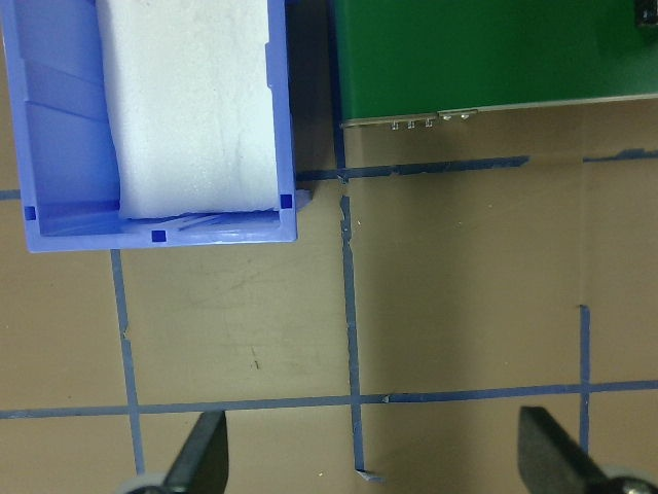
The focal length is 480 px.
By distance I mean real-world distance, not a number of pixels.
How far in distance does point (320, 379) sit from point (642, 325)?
0.337 m

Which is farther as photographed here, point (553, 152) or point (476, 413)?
point (476, 413)

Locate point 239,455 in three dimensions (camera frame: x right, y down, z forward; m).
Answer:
(-0.101, 0.226, 0.521)

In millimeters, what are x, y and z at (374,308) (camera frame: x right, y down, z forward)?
(44, 62, 494)

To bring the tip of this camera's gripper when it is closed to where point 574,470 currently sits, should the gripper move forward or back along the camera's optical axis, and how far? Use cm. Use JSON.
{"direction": "back", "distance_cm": 5.0}

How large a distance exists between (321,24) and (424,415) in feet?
1.347

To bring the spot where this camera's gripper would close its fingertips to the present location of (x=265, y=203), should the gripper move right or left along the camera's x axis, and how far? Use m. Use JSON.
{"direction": "left", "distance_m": 0.075}

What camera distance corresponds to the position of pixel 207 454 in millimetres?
123

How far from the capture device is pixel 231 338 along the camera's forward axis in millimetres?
503

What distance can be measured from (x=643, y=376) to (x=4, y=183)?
691mm

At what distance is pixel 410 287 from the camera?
490 mm

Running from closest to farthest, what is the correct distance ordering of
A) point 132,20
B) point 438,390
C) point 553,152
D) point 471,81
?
point 471,81, point 132,20, point 553,152, point 438,390

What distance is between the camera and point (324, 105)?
0.468 meters

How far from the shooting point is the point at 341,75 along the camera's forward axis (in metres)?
0.402

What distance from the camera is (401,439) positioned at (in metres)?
0.512

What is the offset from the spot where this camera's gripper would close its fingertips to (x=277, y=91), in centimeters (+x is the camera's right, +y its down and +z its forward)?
(-5.1, -16.8, 17.3)

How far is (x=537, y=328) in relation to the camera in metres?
0.492

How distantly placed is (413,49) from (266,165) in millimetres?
163

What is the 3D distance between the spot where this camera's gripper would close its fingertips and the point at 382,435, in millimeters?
383

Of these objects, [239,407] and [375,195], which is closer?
[375,195]

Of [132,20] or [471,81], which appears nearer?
[471,81]

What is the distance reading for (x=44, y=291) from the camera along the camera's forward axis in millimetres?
502

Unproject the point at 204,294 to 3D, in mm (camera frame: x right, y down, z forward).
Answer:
(-133, 48, 498)

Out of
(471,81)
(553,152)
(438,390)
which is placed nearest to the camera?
(471,81)

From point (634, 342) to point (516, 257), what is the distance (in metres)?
0.154

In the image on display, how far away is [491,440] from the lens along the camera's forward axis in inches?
20.07

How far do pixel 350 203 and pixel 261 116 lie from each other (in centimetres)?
11.9
